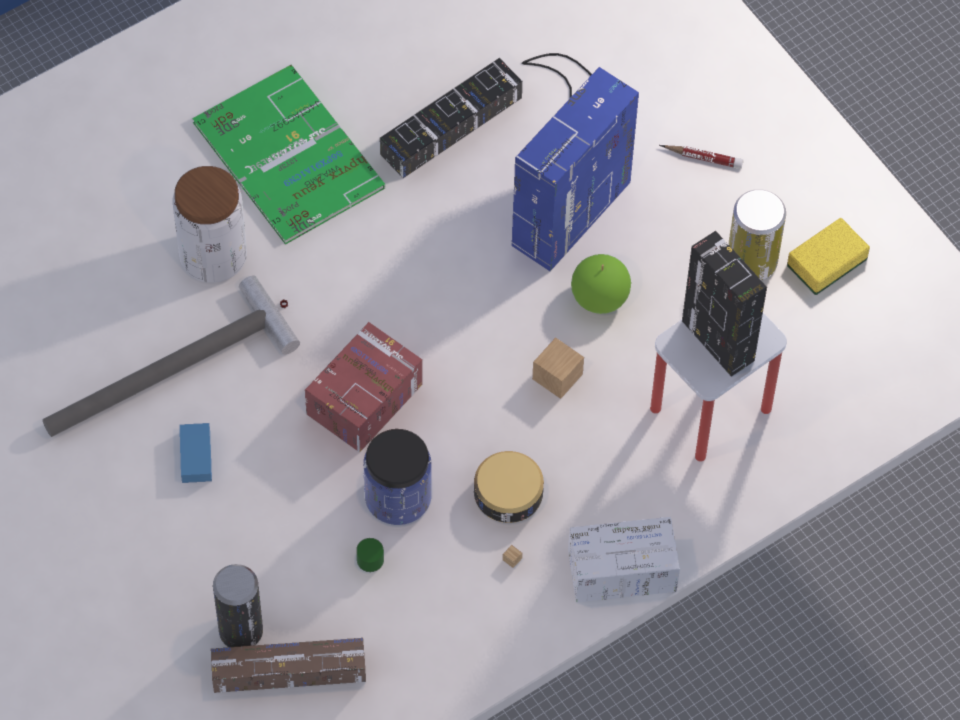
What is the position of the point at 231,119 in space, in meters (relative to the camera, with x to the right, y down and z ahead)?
(-0.323, -0.313, 4.326)

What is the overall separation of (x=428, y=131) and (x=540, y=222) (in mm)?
231

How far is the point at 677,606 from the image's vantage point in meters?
4.83

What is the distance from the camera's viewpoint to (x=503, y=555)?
4.02m

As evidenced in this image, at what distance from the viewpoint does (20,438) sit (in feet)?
13.46

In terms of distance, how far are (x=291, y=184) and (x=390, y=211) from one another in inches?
5.21

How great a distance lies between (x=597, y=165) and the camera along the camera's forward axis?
414.4cm

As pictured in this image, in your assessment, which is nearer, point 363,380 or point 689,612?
point 363,380

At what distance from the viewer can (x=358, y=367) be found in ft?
13.40

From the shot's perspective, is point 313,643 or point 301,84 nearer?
point 313,643

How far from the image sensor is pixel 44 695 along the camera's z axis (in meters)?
3.94

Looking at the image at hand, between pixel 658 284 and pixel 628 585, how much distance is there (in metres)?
0.44

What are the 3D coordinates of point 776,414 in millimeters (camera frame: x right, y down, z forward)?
(368, 68, 4134)

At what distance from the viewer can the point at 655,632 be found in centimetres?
480.6

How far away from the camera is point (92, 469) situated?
4.08 m

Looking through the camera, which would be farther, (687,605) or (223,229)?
(687,605)

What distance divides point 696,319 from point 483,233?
0.41 meters
